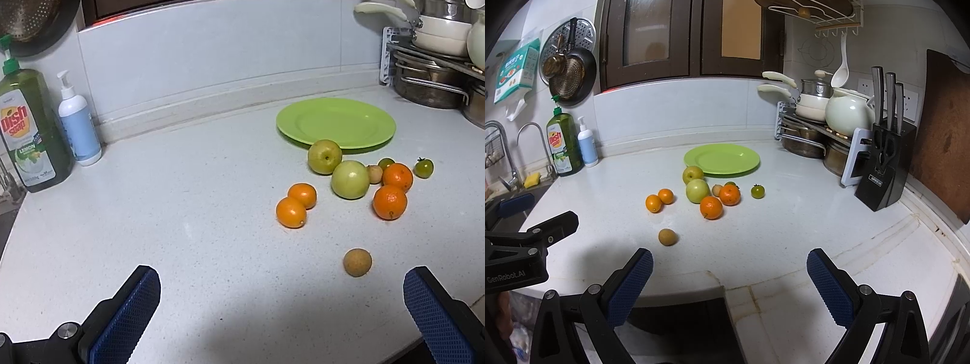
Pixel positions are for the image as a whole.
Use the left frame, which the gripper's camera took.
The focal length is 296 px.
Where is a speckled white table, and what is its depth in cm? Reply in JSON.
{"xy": [190, 195], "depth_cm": 39.9}
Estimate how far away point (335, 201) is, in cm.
37.7
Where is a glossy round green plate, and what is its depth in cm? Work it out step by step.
Pixel: (336, 122)
Opposite edges: (276, 117), (396, 131)
Span in pixels = √((396 − 276)² + (131 − 117)²) = 121 px
Real span ≈ 22.4 cm
Distance from the camera = focal length × real span ÷ span in pixels = 296 × 22.4 ÷ 121 = 54.8 cm
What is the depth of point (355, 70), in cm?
72.8
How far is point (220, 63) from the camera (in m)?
0.590
